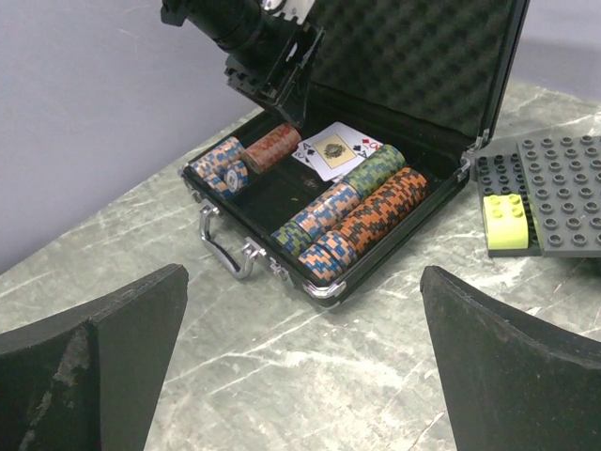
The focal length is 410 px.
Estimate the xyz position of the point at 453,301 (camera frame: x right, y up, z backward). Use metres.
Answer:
(0.043, -0.021, -0.114)

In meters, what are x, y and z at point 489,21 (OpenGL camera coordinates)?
(0.169, 0.182, -0.353)

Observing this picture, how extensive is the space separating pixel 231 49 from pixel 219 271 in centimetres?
22.8

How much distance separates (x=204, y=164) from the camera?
20.09 inches

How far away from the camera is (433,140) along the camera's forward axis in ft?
1.396

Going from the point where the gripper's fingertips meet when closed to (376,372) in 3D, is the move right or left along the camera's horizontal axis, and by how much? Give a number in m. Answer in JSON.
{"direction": "right", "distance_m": 0.060}

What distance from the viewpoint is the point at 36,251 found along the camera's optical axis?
2.027 ft

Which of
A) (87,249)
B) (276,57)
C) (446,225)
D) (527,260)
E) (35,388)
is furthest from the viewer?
(87,249)

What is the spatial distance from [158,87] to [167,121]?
52 mm

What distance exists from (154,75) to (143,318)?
1.836ft

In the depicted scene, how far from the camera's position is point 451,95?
411 millimetres

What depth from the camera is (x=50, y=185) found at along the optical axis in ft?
1.918

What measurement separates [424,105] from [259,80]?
0.596 feet

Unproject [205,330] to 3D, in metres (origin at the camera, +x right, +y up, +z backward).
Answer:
(-0.092, -0.101, -0.399)

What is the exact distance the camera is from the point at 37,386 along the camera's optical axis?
7.4cm

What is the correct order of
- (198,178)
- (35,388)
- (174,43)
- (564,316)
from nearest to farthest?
(35,388), (564,316), (198,178), (174,43)

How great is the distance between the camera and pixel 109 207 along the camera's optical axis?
59.5cm

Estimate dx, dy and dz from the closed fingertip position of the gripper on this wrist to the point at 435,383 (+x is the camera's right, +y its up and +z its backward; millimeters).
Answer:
(101, -102, -154)

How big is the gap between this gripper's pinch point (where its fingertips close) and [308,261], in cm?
20.8

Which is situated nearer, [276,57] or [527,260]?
[527,260]

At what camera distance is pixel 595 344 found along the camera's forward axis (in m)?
0.077

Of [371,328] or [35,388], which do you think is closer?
[35,388]

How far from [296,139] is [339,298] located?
237 millimetres

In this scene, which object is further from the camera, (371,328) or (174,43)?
(174,43)

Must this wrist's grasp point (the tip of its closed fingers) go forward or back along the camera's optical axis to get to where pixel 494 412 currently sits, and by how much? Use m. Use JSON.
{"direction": "back", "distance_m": 0.062}

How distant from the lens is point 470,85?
1.276 ft

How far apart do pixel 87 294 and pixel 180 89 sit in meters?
0.324
